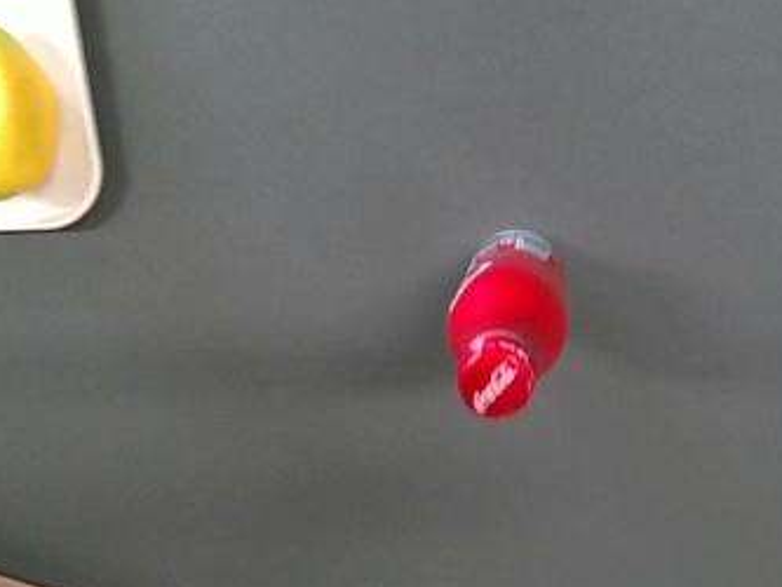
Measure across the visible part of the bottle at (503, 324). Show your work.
Real span ≈ 5.2 cm
Edges: (447, 324), (567, 324)
Span in the image = 567 - 447 = 120 px
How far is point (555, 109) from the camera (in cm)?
45.4
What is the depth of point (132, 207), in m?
0.47
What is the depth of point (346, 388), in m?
0.50
